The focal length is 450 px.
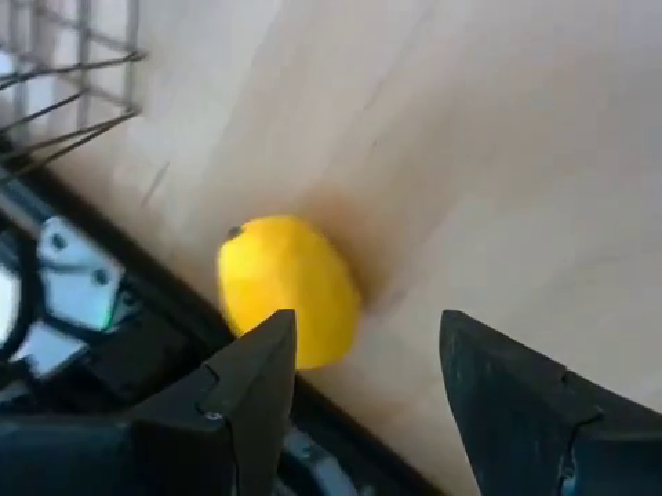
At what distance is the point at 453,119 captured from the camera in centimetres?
15.7

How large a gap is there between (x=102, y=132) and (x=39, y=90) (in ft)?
0.147

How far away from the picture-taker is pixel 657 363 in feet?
0.543

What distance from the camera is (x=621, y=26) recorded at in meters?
0.130

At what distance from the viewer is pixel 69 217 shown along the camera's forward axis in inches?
9.49

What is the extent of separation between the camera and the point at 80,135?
22.7 cm

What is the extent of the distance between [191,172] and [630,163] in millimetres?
176

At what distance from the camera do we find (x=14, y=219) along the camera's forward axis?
264mm

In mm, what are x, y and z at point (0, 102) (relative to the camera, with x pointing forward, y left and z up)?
(243, 186, 82)

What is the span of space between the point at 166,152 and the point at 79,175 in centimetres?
6.9

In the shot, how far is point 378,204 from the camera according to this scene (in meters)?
0.182

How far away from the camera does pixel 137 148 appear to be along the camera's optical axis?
21.8cm

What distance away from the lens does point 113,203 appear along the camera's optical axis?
0.790 feet

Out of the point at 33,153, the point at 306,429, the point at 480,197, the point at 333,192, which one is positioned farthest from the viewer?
the point at 33,153

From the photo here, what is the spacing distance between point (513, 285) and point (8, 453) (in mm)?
170

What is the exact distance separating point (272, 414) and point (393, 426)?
0.167 meters

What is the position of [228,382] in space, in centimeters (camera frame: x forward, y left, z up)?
(6.7, 1.6, -2.0)

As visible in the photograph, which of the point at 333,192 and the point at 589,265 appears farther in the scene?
the point at 333,192

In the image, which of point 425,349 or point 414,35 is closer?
point 414,35

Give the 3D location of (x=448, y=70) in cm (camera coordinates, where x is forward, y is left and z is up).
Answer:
(15.1, -3.9, 5.9)

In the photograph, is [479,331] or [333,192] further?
[333,192]

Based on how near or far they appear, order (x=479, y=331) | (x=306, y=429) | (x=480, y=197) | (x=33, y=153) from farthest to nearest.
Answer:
(x=33, y=153) → (x=306, y=429) → (x=480, y=197) → (x=479, y=331)

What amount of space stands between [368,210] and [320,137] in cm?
3.5
